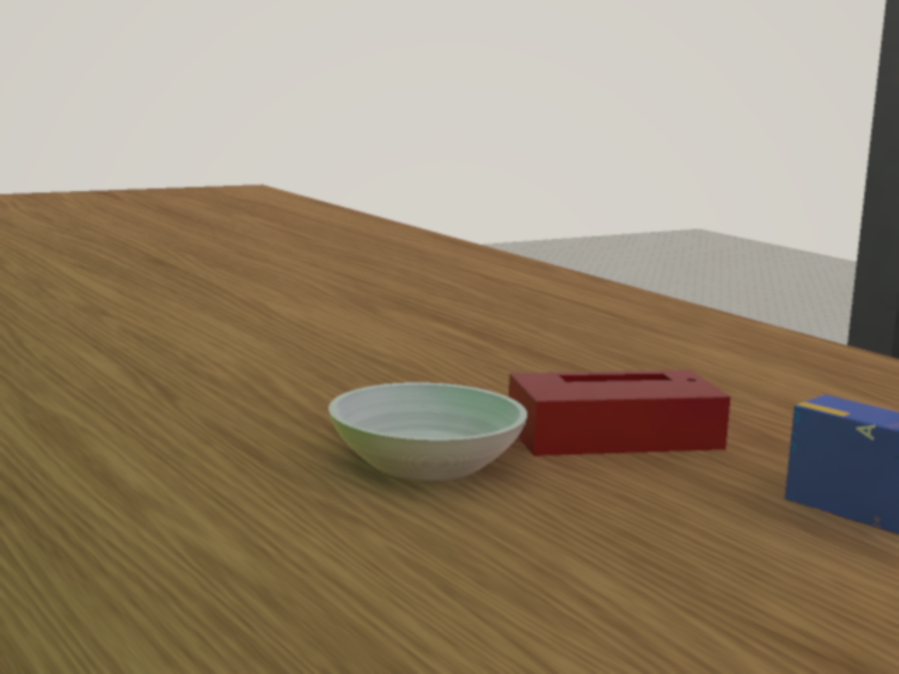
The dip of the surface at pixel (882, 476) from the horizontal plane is 90 degrees.
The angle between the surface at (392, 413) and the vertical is 39 degrees.
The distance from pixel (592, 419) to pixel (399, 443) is 126 mm.
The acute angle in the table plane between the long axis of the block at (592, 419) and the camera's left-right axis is 12 degrees.
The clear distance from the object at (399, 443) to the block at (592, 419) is 9 mm.
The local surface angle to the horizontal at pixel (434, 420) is 47 degrees.
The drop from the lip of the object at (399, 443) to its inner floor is 22 mm.
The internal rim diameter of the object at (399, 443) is 97 mm.
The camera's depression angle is 13 degrees.
